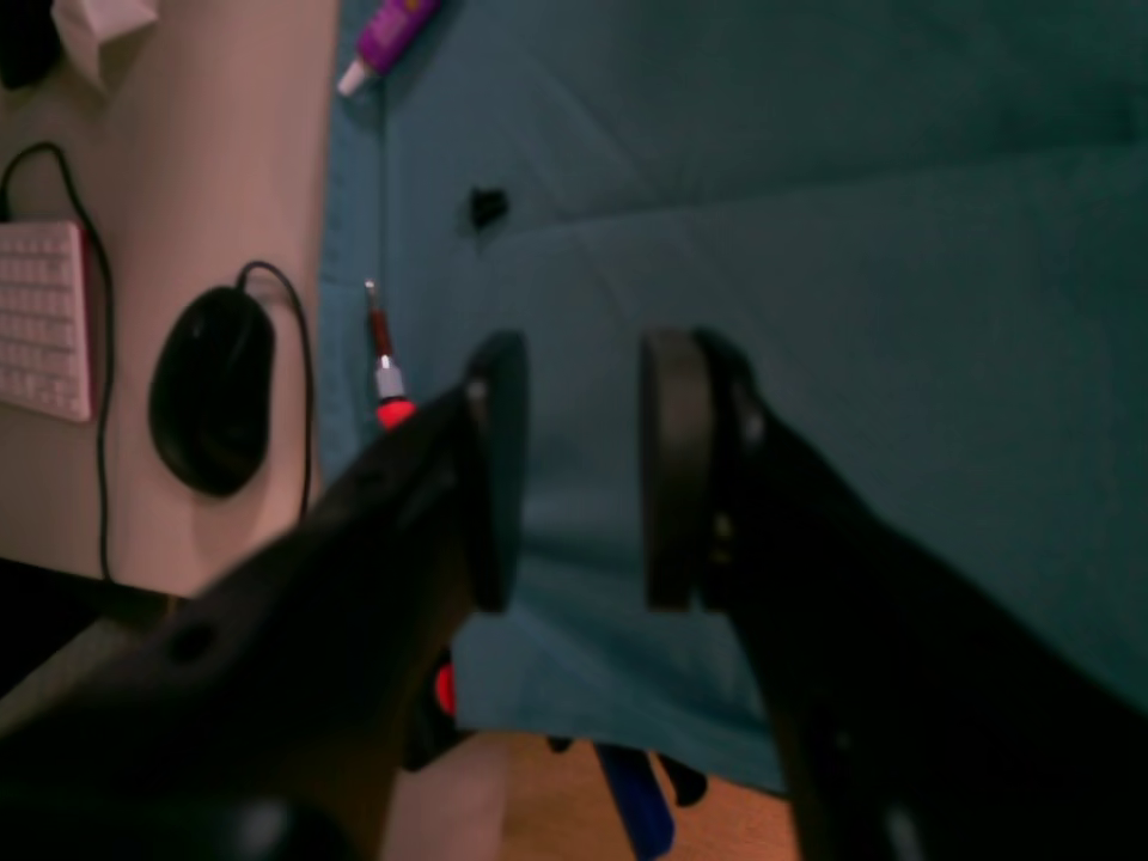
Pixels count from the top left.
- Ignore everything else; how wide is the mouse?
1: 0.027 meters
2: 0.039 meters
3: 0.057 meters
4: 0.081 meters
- 3
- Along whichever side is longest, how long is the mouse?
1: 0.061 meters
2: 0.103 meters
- 2
